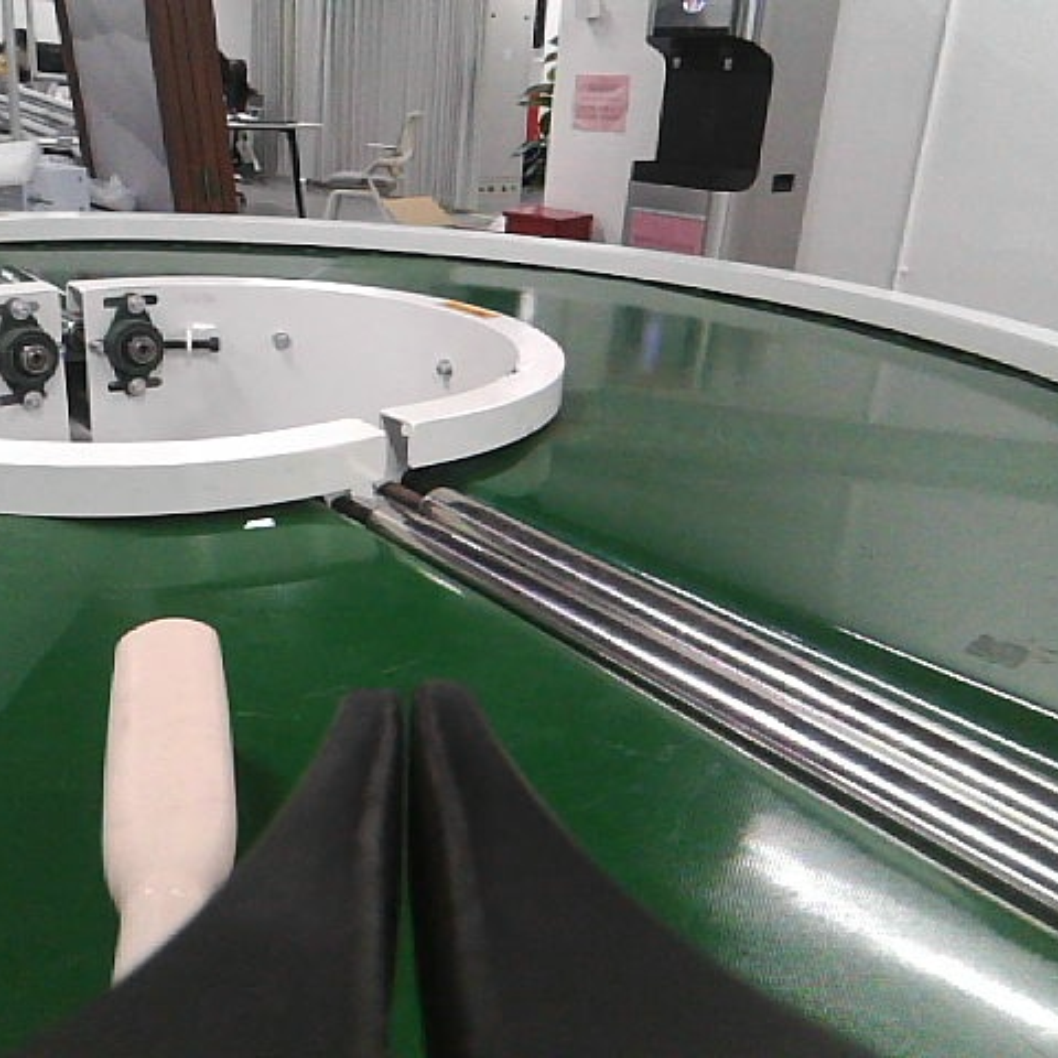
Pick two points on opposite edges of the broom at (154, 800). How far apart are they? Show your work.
Physical span ~ 3.9 cm
Endpoints: (104, 800), (234, 800)
Span in the image = 234 - 104 = 130 px
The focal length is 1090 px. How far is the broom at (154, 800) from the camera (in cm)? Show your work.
Distance = focal length * physical span / span in the image = 1090 * 3.9 / 130 = 32.7 cm
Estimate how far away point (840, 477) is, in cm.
79.7
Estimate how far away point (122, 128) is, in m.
2.249
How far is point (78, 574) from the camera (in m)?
0.576
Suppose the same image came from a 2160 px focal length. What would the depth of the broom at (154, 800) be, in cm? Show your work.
Distance = focal length * physical span / span in the image = 2160 * 3.9 / 130 = 64.8 cm
